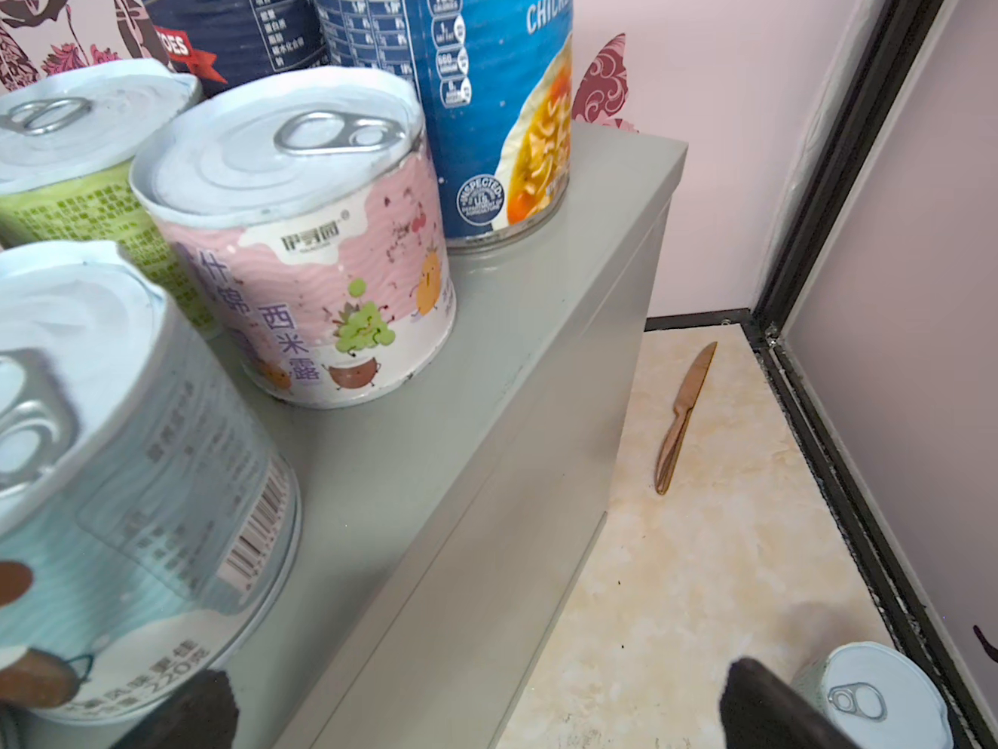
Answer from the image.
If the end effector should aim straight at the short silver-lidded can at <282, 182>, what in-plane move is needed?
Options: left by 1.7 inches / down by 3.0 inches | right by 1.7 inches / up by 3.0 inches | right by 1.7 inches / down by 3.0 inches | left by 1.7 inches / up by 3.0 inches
left by 1.7 inches / up by 3.0 inches
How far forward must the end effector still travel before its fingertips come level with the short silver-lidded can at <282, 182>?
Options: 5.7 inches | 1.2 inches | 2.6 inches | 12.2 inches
2.6 inches
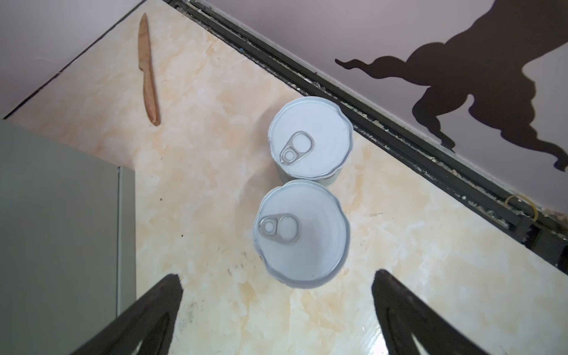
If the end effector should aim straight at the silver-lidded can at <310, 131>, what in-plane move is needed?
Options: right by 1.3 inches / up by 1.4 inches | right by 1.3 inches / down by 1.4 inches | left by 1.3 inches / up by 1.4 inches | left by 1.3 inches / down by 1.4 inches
right by 1.3 inches / up by 1.4 inches
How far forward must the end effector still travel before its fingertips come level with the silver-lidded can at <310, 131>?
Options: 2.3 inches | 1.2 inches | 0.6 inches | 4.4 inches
4.4 inches
